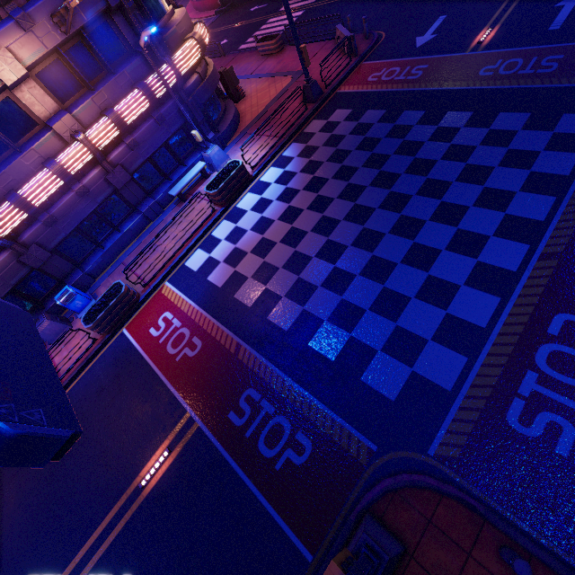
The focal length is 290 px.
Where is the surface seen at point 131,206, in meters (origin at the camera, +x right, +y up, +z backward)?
(-8.17, 4.26, -15.06)

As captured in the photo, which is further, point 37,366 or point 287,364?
point 287,364

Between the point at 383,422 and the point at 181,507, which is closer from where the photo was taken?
the point at 383,422

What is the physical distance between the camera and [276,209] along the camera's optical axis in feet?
40.9

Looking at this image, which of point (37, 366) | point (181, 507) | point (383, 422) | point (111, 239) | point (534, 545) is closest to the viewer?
point (37, 366)

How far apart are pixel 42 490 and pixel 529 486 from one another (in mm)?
13606

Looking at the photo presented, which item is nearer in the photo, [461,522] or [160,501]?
[461,522]

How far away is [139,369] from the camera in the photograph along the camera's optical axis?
1063 centimetres

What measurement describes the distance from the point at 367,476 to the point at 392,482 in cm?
56

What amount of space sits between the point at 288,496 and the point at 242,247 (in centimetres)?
864

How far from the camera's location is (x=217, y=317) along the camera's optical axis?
10.5 metres

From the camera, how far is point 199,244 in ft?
43.4

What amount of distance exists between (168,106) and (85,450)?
14999mm

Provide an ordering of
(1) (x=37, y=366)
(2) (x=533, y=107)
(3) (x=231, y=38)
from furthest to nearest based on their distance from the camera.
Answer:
(3) (x=231, y=38) > (2) (x=533, y=107) > (1) (x=37, y=366)

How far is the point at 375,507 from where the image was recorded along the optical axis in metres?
5.95

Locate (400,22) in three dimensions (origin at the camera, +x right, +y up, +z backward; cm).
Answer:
(674, 1587, -1719)

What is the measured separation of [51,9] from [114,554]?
17570 mm

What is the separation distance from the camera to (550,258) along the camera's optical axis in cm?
733

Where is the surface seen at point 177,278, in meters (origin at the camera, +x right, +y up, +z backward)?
(-4.82, 0.41, -12.58)

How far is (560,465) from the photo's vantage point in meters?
5.41

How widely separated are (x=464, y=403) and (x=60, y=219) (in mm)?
16336

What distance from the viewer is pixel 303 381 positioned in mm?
8086

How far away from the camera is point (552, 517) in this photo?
201 inches
